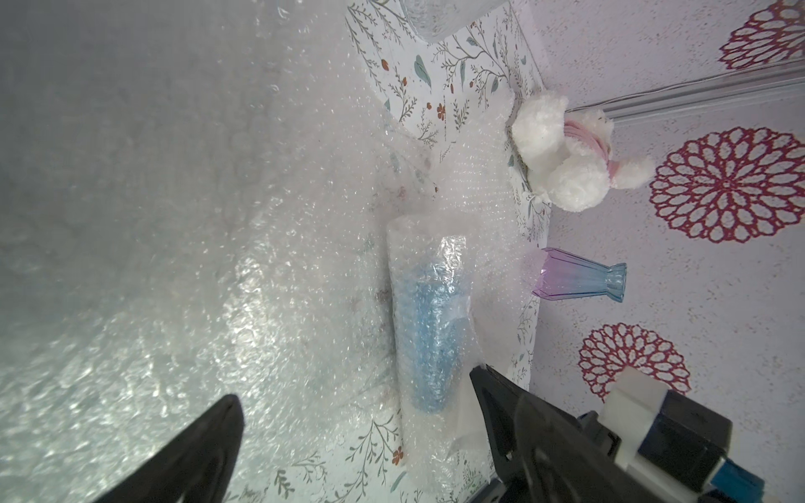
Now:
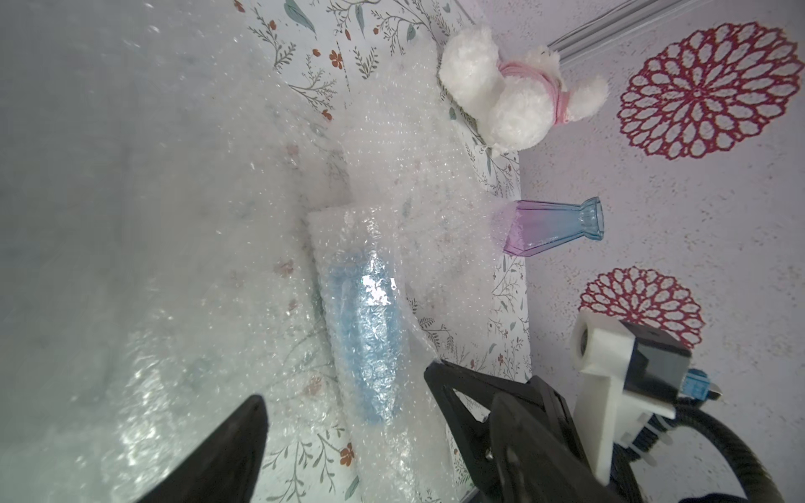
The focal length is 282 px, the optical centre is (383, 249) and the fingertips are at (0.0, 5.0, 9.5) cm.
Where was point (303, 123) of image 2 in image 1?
[411, 170]
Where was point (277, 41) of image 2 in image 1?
[405, 96]
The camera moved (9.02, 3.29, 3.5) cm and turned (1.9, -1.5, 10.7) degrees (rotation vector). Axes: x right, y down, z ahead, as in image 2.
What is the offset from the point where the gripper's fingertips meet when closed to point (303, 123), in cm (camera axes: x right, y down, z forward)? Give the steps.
In image 1: (411, 170)
Lens distortion: small
Without the rotation = (411, 170) rotated by (-1.9, 1.5, -10.7) degrees = (404, 175)
Parallax in x = 404 - 303 = 101 px
Pixels from centre = 404 - 383 = 21 px
Depth = (focal length * move right - pixels from centre * move ahead) / parallax = (282 * 9.02 - 21 * 3.5) / 101 = (2543.64 - 73.5) / 101 = 2470.14 / 101 = 24.5 cm
Right of the camera ~ -6.9 cm
Down from the camera ~ -10.2 cm
From the fingertips = (right, down, depth) - fingertips = (-6.9, -10.2, 24.5) - (0.0, 5.0, 9.5) = (-6.9, -15.2, 15.0) cm
Would closing now pinch that exact spot? no
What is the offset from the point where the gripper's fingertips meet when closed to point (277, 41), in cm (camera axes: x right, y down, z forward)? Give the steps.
In image 1: (405, 96)
Lens distortion: small
Without the rotation = (405, 96) rotated by (-1.9, 1.5, -10.7) degrees = (384, 106)
Parallax in x = 384 - 277 = 107 px
Pixels from centre = 384 - 383 = 1 px
Depth = (focal length * move right - pixels from centre * move ahead) / parallax = (282 * 9.02 - 1 * 3.5) / 107 = (2543.64 - 3.5) / 107 = 2540.14 / 107 = 23.7 cm
Right of the camera ~ -8.9 cm
Down from the camera ~ -16.4 cm
From the fingertips = (right, down, depth) - fingertips = (-8.9, -16.4, 23.7) - (0.0, 5.0, 9.5) = (-8.9, -21.4, 14.2) cm
Would closing now pinch that exact spot? no
